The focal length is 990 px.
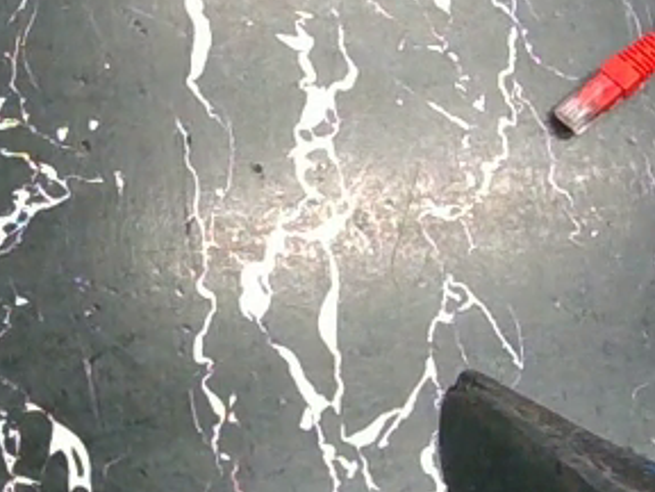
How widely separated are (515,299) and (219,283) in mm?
107

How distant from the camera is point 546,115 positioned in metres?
0.383

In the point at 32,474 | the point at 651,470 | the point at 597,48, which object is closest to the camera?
the point at 651,470

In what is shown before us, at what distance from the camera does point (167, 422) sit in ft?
1.133

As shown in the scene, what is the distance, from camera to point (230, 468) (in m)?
0.346

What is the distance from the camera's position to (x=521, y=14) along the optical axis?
1.272ft

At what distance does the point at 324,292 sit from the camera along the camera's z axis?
1.184 feet

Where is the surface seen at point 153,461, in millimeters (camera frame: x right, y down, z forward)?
(-62, 76, 343)

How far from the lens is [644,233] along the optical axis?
0.381m

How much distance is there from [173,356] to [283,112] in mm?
98

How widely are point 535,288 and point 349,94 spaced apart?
3.84 inches

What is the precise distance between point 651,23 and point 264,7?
145mm

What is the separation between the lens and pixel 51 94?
0.357 metres

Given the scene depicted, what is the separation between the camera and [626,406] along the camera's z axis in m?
0.371

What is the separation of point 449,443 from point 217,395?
208 mm

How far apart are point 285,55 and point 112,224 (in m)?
0.090

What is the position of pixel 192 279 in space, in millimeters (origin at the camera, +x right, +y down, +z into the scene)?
(-50, 12, 354)

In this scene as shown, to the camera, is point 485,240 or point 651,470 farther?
point 485,240

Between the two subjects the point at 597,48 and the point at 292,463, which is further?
the point at 597,48

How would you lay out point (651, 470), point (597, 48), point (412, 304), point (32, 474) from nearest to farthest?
point (651, 470)
point (32, 474)
point (412, 304)
point (597, 48)

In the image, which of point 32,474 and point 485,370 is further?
point 485,370

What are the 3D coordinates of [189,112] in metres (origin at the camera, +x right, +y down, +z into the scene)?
(-0.052, -0.049, 0.363)

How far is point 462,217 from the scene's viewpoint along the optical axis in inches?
14.66
